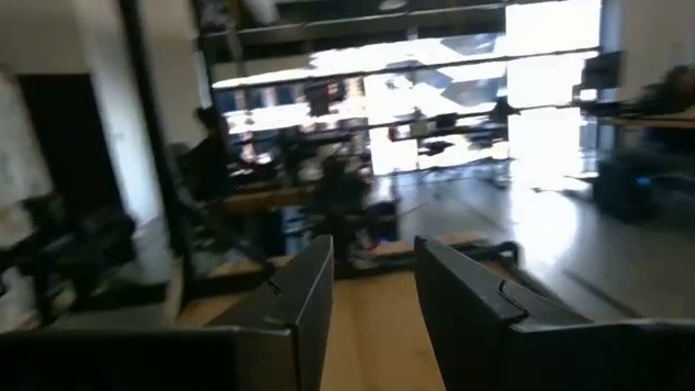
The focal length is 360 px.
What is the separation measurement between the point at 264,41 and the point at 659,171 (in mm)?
4165

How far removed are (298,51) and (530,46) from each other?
2.743m

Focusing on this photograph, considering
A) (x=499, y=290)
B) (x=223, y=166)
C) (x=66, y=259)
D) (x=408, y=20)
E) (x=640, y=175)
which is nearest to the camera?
(x=499, y=290)

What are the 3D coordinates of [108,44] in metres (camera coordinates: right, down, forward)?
(-1.992, -1.256, 2.934)

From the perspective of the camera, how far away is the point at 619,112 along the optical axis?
3.448 m

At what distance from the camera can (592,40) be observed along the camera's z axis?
13.353 ft

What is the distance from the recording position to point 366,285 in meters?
0.812

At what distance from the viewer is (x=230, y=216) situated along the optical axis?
70.64 inches

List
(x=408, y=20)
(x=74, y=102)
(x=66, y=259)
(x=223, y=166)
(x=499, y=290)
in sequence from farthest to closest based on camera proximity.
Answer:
1. (x=408, y=20)
2. (x=74, y=102)
3. (x=223, y=166)
4. (x=66, y=259)
5. (x=499, y=290)

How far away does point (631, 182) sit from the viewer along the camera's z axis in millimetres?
3017

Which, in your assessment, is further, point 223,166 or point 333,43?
point 333,43

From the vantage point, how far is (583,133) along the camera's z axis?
12.857 ft

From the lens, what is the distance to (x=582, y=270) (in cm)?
235.6

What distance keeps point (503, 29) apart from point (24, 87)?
4.564 metres

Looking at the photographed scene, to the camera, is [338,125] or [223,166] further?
[338,125]

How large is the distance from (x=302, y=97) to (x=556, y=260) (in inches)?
126.01

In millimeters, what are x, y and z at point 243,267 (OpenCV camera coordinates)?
(-267, 184, 915)

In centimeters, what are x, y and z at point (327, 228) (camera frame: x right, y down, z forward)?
(-3.7, 6.2, 66.8)

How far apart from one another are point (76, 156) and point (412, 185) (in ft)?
11.699

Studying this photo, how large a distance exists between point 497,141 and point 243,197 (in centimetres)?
369.8

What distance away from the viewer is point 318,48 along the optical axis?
13.931 ft

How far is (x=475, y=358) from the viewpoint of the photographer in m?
0.070

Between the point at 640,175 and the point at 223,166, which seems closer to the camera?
the point at 223,166
